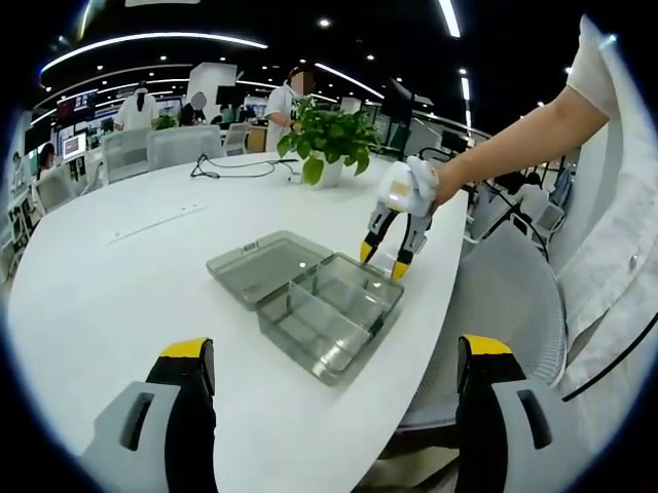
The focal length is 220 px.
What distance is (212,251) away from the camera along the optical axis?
340 millimetres

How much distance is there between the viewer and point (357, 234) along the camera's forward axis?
485 mm

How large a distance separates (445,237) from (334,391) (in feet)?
1.746

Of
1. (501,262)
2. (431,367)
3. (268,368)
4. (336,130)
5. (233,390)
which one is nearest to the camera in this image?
(233,390)

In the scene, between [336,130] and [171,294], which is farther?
[336,130]

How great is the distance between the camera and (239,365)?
188 millimetres

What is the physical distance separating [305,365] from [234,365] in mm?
77

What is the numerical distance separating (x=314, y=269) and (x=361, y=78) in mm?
5831

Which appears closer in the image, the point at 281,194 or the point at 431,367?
the point at 431,367

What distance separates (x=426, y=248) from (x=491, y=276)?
0.203 m

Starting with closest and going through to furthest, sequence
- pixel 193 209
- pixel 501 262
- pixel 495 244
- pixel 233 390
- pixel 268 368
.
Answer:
pixel 233 390, pixel 268 368, pixel 501 262, pixel 495 244, pixel 193 209

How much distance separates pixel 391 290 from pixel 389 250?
7.09 inches

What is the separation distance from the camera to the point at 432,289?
358 millimetres

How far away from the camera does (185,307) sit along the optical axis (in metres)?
0.229

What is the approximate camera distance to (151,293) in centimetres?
22.7

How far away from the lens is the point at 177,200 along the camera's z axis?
1.587 ft

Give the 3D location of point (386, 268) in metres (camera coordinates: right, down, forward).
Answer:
(0.097, 0.043, 0.390)

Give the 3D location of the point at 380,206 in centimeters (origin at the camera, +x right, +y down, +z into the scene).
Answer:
(7.5, -6.1, 33.5)

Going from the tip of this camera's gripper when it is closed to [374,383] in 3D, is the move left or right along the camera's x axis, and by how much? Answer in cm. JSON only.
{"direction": "right", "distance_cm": 4.1}

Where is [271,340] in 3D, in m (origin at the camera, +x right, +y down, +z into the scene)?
(-0.071, 0.110, 0.226)

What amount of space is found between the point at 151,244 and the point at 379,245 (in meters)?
0.478

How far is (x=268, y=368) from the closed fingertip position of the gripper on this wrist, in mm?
128

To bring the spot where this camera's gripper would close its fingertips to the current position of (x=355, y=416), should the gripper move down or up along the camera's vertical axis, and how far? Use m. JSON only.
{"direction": "down", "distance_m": 0.110}

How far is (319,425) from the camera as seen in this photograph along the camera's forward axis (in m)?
0.150

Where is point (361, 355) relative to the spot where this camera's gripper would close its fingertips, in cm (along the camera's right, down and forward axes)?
(2.9, 7.2, 11.3)

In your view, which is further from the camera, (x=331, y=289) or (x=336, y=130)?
(x=336, y=130)

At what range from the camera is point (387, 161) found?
1742 millimetres
